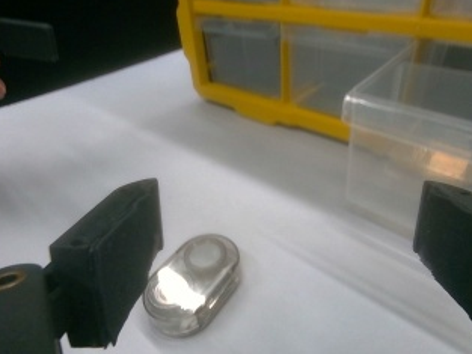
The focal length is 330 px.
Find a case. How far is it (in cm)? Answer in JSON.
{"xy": [192, 283], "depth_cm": 18.3}
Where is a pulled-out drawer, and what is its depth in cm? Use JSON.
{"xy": [468, 136], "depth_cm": 13.7}
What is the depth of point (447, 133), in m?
0.14
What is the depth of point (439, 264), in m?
0.09
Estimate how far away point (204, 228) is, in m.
0.24
